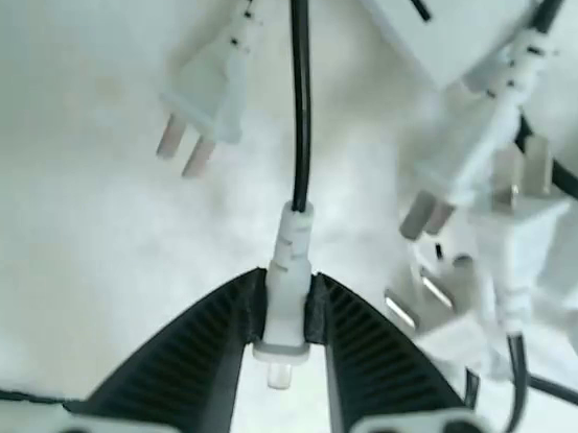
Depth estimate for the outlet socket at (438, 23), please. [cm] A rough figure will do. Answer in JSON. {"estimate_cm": 10}
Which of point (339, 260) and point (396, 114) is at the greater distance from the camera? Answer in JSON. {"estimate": "point (339, 260)"}
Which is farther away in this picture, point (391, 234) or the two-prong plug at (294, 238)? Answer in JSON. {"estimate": "point (391, 234)"}
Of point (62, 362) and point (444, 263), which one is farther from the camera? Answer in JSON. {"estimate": "point (62, 362)"}
